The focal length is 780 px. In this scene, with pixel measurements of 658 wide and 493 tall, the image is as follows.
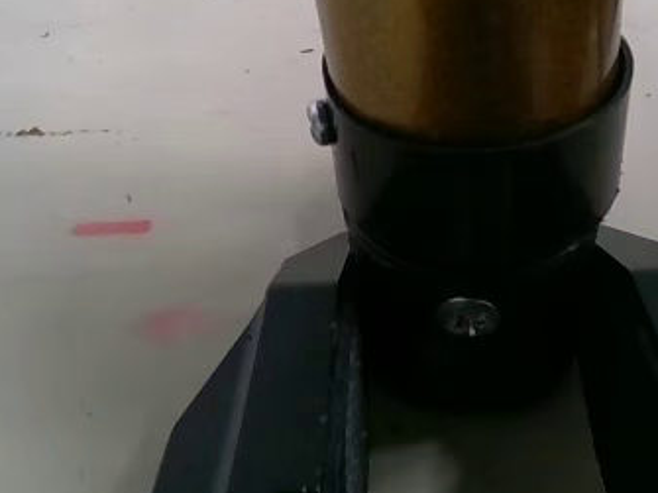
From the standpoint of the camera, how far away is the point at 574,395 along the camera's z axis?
9.2cm

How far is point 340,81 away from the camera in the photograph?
0.069m

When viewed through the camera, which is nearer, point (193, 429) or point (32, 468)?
point (193, 429)

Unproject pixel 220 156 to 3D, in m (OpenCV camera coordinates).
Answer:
(-0.017, -0.014, 0.122)

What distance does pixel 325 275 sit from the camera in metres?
0.080

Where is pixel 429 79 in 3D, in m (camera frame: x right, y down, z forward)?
(0.008, -0.014, 0.063)

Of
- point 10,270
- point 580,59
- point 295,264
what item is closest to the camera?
point 580,59

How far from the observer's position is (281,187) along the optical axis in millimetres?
117

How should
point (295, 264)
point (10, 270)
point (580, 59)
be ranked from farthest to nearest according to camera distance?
point (10, 270) → point (295, 264) → point (580, 59)

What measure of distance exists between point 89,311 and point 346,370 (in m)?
0.049

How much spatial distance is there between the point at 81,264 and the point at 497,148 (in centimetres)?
6.7

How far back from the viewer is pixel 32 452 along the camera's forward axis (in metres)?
0.093

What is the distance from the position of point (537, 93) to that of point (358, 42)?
0.62 inches

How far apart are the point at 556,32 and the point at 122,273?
0.071 m

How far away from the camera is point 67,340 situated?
0.102 m

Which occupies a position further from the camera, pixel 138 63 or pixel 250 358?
pixel 138 63

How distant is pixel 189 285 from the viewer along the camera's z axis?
0.107 meters

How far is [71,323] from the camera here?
0.342 feet

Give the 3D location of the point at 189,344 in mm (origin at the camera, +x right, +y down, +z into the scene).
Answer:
(-18, 12, 101)

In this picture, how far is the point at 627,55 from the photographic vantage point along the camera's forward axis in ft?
0.232

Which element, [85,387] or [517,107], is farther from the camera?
[85,387]

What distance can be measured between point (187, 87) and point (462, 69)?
0.266 ft
